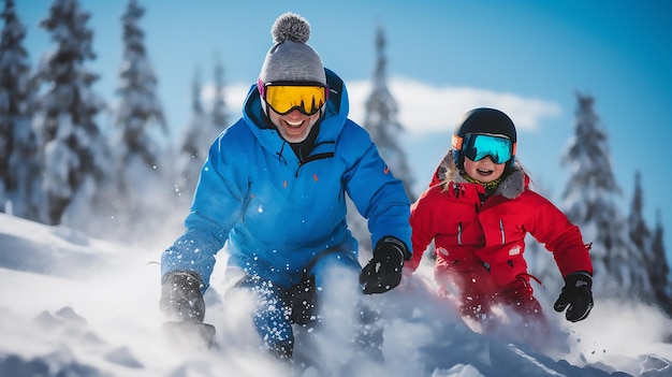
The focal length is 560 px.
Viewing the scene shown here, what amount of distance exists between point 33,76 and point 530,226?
17905 mm

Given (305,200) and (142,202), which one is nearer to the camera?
(305,200)

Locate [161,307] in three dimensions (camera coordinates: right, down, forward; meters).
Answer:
(-0.90, 0.61, 2.88)

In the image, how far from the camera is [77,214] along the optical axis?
1680 cm

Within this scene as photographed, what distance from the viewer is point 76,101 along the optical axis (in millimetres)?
17625

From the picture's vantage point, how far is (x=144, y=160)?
19.5 m

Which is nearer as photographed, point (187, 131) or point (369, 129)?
point (369, 129)

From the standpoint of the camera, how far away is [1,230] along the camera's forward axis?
4.61 meters

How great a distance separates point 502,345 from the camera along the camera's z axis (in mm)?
3105

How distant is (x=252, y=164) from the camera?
3.47 m

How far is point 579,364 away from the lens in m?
3.54

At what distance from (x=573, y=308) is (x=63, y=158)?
16.3 metres

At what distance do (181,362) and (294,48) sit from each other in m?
1.95

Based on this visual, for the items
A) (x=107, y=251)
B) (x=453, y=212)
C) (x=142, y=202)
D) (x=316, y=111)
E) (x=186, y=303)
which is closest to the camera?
(x=186, y=303)

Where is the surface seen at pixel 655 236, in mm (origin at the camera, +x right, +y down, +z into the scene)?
(16442, 2487, 28906)

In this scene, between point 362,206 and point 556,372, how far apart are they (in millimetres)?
1454

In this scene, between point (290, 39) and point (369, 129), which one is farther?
point (369, 129)

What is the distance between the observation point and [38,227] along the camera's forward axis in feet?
17.7

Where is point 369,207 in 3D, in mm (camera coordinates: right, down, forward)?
(214, 122, 3549)

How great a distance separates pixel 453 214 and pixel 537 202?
2.09 feet

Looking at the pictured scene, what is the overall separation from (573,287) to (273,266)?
209 cm

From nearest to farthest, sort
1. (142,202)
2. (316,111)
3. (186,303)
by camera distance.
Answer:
(186,303) < (316,111) < (142,202)

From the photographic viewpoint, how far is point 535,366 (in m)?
2.93
